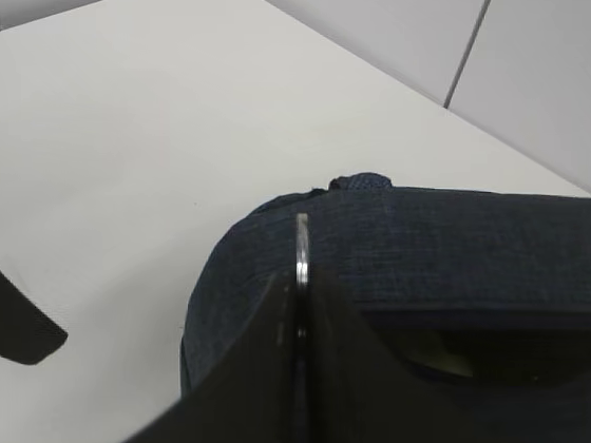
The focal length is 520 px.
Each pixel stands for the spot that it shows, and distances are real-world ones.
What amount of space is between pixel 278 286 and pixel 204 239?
317mm

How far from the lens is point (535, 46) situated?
18.32 inches

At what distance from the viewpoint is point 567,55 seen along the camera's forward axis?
1.474 ft

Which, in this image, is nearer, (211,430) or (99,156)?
(211,430)

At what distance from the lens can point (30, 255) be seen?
396 mm

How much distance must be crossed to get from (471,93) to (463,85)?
11 millimetres

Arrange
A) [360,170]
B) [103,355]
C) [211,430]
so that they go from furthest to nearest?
[360,170]
[103,355]
[211,430]

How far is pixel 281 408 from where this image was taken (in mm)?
70

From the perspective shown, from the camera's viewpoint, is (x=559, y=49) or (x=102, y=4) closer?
(x=559, y=49)

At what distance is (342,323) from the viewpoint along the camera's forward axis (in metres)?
0.09

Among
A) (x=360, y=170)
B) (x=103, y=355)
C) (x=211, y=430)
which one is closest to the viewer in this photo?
(x=211, y=430)

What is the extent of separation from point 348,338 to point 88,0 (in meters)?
0.71

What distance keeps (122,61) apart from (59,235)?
0.831ft

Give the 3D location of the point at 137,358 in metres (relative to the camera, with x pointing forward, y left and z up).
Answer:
(0.349, 0.103, -0.090)

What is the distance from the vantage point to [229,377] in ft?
0.26

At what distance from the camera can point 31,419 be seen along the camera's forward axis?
319 mm

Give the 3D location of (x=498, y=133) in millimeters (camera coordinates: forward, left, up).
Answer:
(538, -213, 93)

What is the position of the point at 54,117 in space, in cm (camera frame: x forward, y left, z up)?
(50.6, 23.3, 10.1)

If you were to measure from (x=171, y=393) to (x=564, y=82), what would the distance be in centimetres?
41.8

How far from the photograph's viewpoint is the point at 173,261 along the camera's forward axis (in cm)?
40.2

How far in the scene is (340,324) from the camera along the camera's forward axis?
0.306ft

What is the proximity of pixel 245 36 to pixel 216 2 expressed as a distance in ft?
0.30

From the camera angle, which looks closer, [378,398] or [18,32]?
[378,398]
